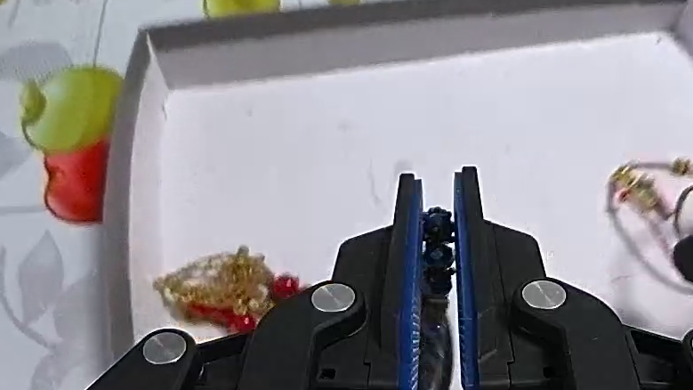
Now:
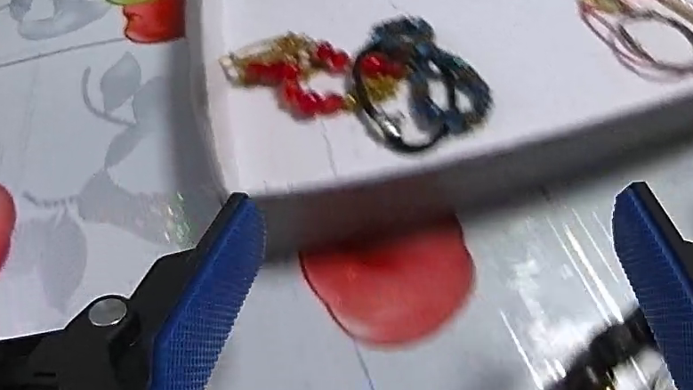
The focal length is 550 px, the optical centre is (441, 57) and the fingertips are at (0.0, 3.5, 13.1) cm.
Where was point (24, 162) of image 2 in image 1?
out of view
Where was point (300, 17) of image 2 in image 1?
[257, 206]
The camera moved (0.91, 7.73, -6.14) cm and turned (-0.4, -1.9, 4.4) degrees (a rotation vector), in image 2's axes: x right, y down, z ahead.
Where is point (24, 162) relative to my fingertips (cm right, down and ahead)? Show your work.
Same point in image 1: out of view, so can't triangulate
Depth by eye ≈ 17.2 cm
Right of the camera ≈ -16.8 cm
Down from the camera ≈ 4.3 cm
From the fingertips = (right, down, depth) − fingertips = (-16.8, 4.3, 17.2) − (0.0, 3.5, 13.1) = (-16.8, 0.8, 4.1) cm
If I closed now, would that point be between the fingertips? no
